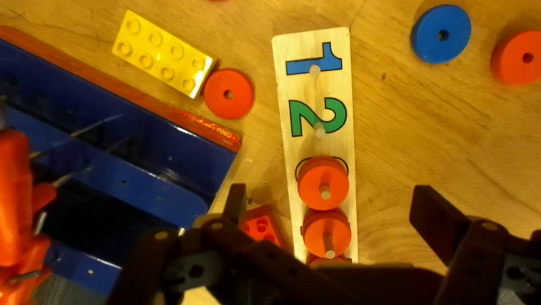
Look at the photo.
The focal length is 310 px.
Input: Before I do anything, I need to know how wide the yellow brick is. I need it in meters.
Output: 0.031 m
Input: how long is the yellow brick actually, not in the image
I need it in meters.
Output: 0.065 m
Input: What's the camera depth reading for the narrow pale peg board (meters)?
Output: 0.224 m
